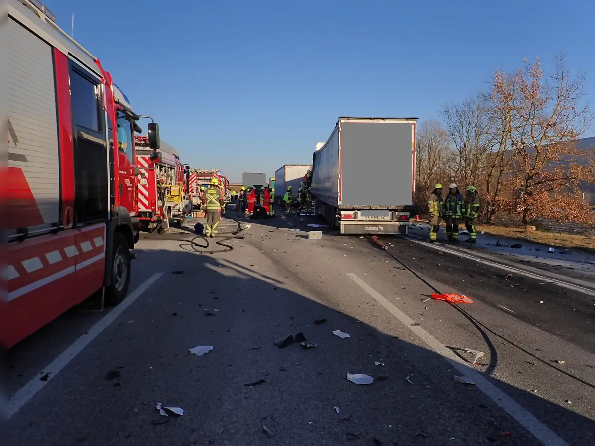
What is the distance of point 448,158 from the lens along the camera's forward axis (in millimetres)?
30540

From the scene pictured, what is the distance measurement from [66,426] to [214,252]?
336 inches

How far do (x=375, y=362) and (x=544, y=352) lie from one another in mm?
1859

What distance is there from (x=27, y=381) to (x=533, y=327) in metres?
5.44

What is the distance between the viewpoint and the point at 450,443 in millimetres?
2725

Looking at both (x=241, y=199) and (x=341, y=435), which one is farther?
(x=241, y=199)

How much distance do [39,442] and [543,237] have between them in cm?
1627

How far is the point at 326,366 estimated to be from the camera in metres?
3.99

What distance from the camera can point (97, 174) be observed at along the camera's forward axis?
4890 mm

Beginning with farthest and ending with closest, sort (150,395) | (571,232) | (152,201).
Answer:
(571,232) > (152,201) > (150,395)

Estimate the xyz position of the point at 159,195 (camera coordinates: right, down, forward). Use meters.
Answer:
(-4.66, -0.94, 14.51)

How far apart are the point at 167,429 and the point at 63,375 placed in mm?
1448

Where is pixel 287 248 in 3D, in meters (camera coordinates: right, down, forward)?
(-0.28, 0.75, 12.54)

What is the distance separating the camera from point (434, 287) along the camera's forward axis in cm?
741

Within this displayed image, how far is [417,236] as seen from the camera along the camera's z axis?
618 inches

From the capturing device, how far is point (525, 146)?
17.2 m

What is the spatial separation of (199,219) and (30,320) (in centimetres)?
2119

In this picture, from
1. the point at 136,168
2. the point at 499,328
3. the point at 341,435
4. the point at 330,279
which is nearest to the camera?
the point at 341,435

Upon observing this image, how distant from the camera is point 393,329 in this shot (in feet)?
16.7

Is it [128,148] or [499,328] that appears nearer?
[499,328]

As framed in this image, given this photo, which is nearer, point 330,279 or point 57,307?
point 57,307

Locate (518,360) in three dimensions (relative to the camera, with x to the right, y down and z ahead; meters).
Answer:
(2.18, 1.35, 4.16)

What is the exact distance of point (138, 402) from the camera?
10.8 ft
